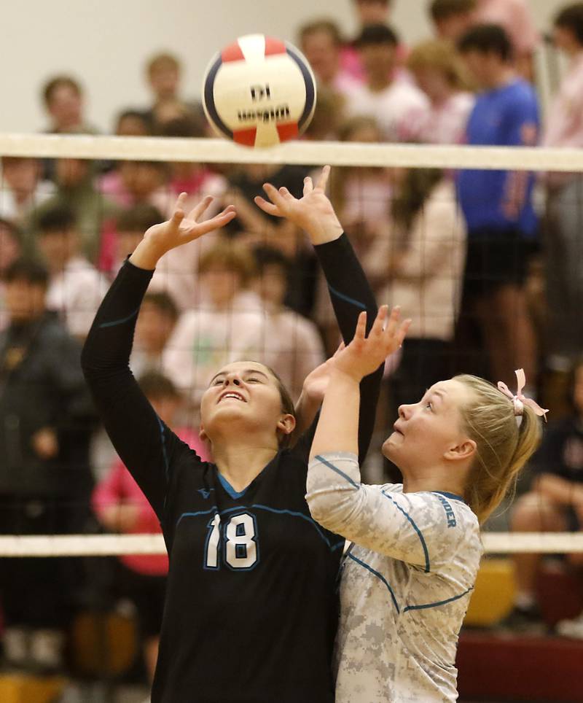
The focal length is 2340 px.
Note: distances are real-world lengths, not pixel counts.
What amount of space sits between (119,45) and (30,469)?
29.5ft

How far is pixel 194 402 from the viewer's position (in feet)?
37.9

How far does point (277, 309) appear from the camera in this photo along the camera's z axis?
11523 mm

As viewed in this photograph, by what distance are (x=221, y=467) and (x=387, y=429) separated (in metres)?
5.59

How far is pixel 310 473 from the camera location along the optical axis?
5180mm

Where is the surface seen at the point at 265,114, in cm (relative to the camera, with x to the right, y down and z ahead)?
(-7, -67, 662)

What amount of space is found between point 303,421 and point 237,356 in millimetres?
4953

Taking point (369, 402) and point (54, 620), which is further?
point (54, 620)

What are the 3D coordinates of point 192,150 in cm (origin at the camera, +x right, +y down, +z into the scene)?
(-40, -81, 949)

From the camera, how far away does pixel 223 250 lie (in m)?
11.5

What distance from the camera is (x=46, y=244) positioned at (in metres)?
12.4

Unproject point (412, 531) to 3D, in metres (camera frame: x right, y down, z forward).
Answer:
(0.27, 0.40, 5.23)

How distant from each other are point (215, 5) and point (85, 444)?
945 centimetres

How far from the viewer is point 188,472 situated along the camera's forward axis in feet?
19.6

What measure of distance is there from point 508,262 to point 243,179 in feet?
4.77

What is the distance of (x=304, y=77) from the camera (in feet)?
22.3

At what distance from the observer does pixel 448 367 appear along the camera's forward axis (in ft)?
38.5

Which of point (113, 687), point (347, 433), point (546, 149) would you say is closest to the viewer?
point (347, 433)

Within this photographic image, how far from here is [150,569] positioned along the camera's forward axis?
11.4 m

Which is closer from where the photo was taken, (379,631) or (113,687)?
(379,631)

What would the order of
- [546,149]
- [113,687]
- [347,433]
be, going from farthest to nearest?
[113,687]
[546,149]
[347,433]

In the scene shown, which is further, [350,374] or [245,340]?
[245,340]

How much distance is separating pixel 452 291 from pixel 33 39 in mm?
8600
